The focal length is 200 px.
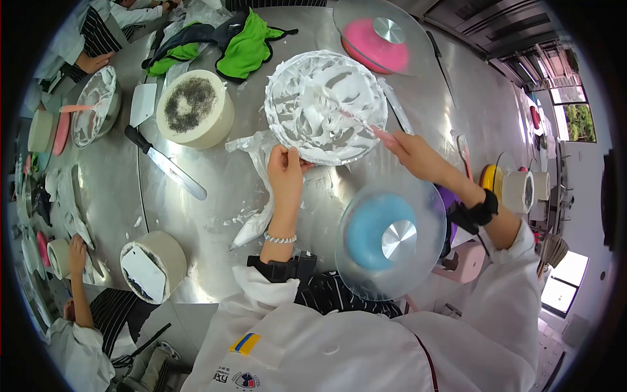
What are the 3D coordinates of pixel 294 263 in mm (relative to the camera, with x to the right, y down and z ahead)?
(-29, 103, 320)

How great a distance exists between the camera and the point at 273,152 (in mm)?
319

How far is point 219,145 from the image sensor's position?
0.39 m

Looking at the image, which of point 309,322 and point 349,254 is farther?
point 349,254

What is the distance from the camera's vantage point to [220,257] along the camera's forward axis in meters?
0.42

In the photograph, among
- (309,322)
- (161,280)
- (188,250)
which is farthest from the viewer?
(188,250)

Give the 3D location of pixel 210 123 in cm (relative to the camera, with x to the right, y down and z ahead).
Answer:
(-17.6, -13.3, 29.4)

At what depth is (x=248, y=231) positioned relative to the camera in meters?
0.40

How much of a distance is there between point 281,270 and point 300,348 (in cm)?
14.1

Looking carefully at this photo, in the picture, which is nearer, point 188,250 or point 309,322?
point 309,322

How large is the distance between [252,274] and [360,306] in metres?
0.23

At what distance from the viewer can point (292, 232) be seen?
12.04 inches

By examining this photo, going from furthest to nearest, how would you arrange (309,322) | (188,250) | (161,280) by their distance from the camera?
(188,250)
(161,280)
(309,322)

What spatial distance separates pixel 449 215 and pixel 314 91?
0.33m

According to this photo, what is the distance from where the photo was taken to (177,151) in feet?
1.23

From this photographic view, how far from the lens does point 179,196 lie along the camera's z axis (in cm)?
38.7

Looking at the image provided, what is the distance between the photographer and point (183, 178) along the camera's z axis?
382mm

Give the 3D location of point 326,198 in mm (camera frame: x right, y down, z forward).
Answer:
(31, -4, 439)

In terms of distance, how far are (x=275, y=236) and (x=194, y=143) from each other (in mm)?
237

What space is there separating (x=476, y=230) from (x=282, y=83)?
450 millimetres

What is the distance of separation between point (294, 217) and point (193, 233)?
273 mm

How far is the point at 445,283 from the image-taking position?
1542 mm
